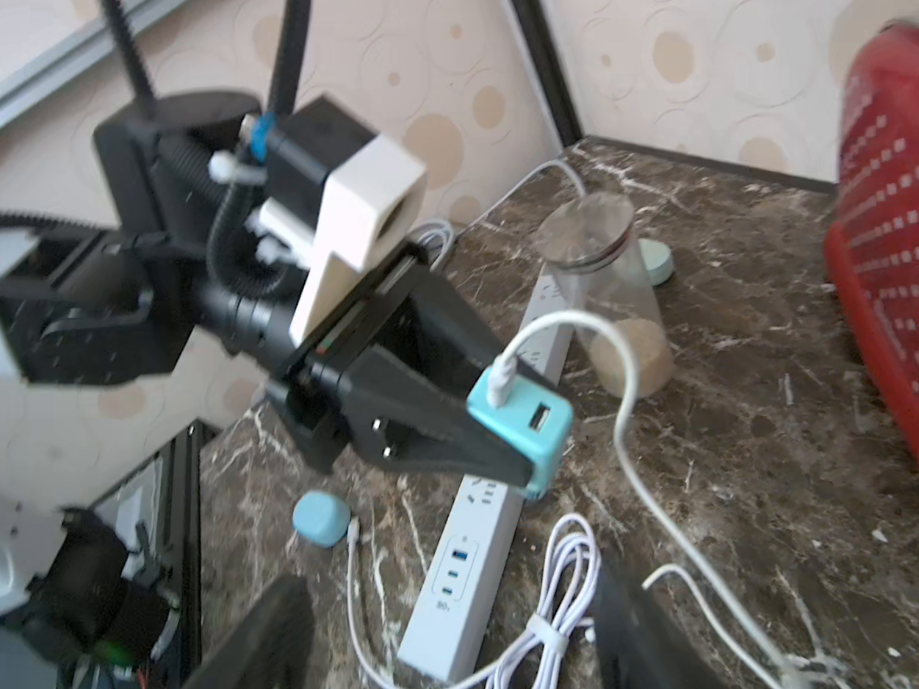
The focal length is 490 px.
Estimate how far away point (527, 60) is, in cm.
76.4
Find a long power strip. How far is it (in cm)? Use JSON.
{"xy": [440, 646], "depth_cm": 32.6}
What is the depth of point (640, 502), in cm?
35.8
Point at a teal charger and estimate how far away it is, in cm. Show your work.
Pixel: (533, 420)
Edge pixels: (467, 406), (561, 455)
Apparent size = √((561 - 467)² + (455 - 406)²) = 106 px
Actual size ≈ 4.0 cm
Distance = focal length × actual size / apparent size = 490 × 4.0 / 106 = 18.5 cm
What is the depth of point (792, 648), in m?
0.268
